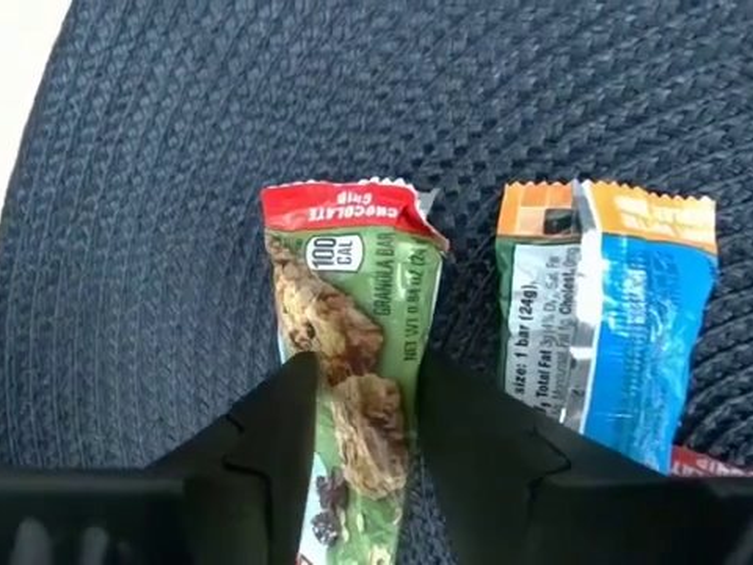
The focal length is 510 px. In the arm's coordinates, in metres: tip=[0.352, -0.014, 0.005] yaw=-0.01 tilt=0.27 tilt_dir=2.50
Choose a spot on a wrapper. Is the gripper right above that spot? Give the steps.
Wrapper: at (356, 248)
Where the gripper would land: (370, 376)
Offset right in the image: about -0.002 m
Offset up in the image: about 0.029 m
Image right, in the arm's axes = (cos(yaw), sin(yaw)) = (cos(-0.01), sin(-0.01)) = (1.000, -0.010)
Image up, in the arm's axes = (-sin(yaw), cos(yaw)) = (0.010, 1.000)
Move = offset right * image right + offset up * image up = -0.002 * (1.000, -0.010) + 0.029 * (0.010, 1.000) = (-0.002, 0.029) m
Goal = tip + move = (0.352, -0.014) + (-0.002, 0.029) = (0.350, 0.015) m
Distance to move = sqrt((-0.002)^2 + 0.029^2) = 0.029 m
Lined up (within 0.02 m)? 0.029 >= 0.02, so no
